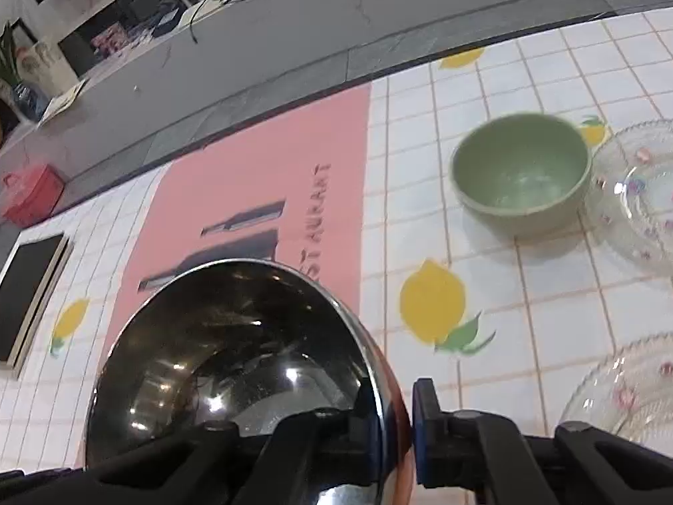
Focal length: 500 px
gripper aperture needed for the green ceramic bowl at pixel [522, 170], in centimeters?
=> 9.7 centimeters
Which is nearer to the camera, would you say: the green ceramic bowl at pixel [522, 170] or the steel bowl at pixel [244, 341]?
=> the steel bowl
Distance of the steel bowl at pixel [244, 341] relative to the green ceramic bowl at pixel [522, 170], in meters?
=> 0.263 meters
